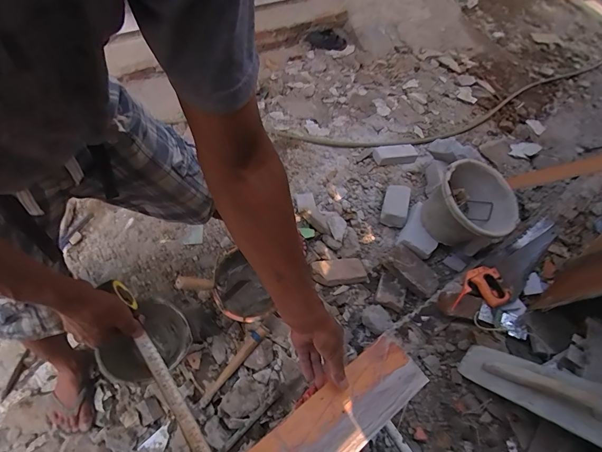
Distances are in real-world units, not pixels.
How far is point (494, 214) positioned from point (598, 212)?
1.810 feet

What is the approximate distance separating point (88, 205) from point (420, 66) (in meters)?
1.816

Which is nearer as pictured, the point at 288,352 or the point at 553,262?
the point at 288,352

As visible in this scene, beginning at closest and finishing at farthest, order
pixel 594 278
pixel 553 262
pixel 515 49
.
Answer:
1. pixel 594 278
2. pixel 553 262
3. pixel 515 49

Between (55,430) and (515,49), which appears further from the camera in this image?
(515,49)

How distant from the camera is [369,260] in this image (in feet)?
4.349

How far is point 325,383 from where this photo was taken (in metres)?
0.570

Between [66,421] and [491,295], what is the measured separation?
1.340 m

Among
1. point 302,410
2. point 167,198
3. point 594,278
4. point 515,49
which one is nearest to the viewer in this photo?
point 302,410

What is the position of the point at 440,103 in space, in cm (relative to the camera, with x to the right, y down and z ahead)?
(72.5, -64.0, 179.4)

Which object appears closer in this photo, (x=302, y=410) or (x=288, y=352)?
(x=302, y=410)

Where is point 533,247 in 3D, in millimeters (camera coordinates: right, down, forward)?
(863, 80, 1280)

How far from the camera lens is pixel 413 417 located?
95.1cm

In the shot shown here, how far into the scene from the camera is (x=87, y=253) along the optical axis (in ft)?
4.174

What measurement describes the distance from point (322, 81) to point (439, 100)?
620mm

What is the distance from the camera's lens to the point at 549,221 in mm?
1374

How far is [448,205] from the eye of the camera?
1128mm

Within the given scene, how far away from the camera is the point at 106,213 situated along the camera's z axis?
4.349ft

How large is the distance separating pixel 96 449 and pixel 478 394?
1116 millimetres

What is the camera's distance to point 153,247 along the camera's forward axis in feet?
4.143

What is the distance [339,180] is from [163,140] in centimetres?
86.3

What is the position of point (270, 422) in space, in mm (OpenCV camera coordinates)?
(-92, 594, 1043)

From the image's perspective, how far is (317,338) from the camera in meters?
0.508
